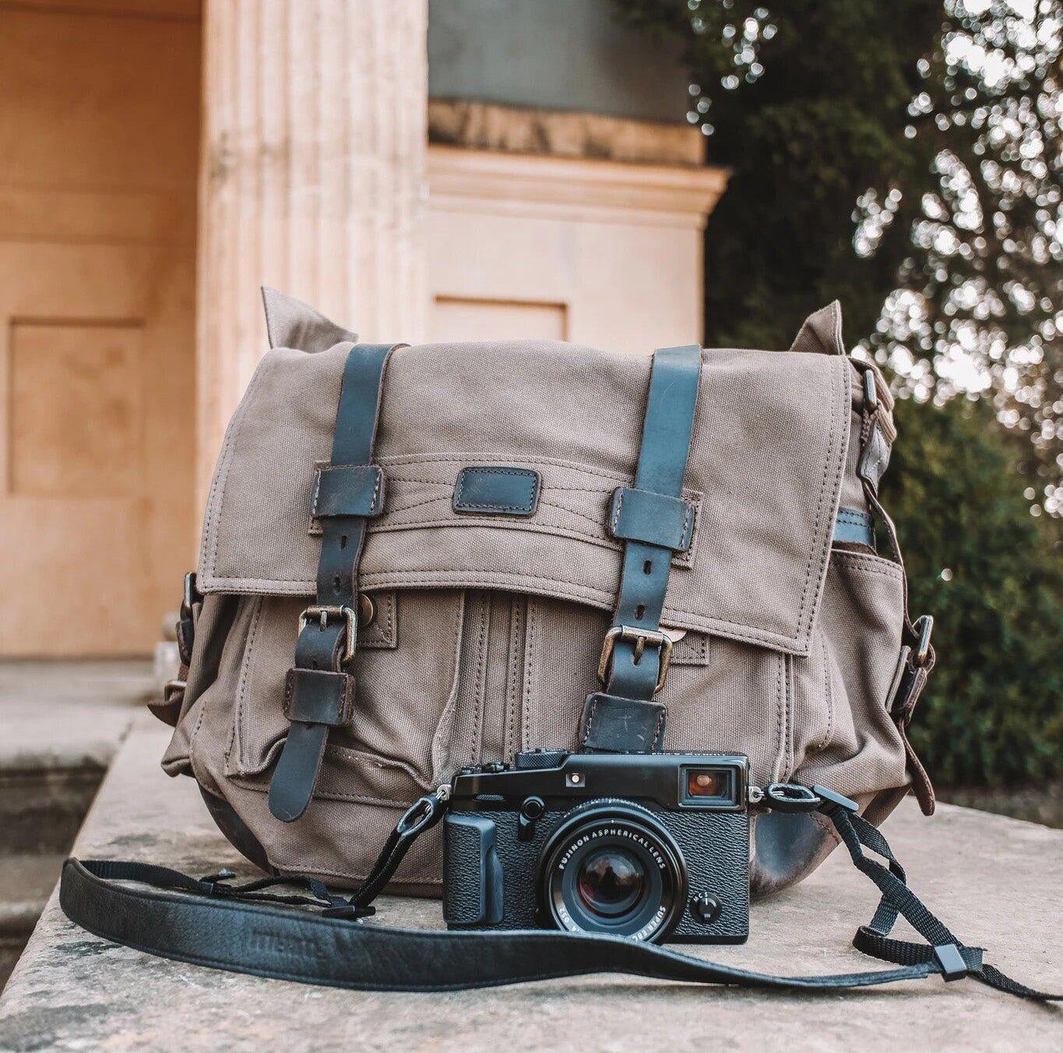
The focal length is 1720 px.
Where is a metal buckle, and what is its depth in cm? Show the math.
Location: (639, 649)
Endpoints: (602, 648), (670, 651)
Size in the image = sqrt((670 - 602)^2 + (651 - 648)^2) = 68 px
Physical size: about 3.4 cm
Distance from the camera = focal length * physical size / size in the image = 1720 * 3.4 / 68 = 86.0 cm
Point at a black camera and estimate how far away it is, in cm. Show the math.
Location: (600, 846)
Endpoints: (445, 843), (747, 848)
Size in the image = sqrt((747 - 445)^2 + (848 - 843)^2) = 302 px
Physical size: about 14.1 cm
Distance from the camera = focal length * physical size / size in the image = 1720 * 14.1 / 302 = 80.3 cm
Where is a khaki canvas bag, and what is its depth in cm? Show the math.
Location: (544, 584)
Endpoints: (188, 611), (900, 563)
Size in the image = sqrt((900 - 188)^2 + (611 - 563)^2) = 714 px
Physical size: about 36.7 cm
Distance from the camera = focal length * physical size / size in the image = 1720 * 36.7 / 714 = 88.4 cm
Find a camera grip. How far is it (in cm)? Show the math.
Location: (471, 872)
Endpoints: (468, 815), (474, 924)
Size in the image = sqrt((474 - 468)^2 + (924 - 815)^2) = 109 px
Physical size: about 5.1 cm
Distance from the camera = focal length * physical size / size in the image = 1720 * 5.1 / 109 = 80.5 cm
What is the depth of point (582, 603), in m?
0.86
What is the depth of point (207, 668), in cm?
94.8
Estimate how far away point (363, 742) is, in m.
0.88
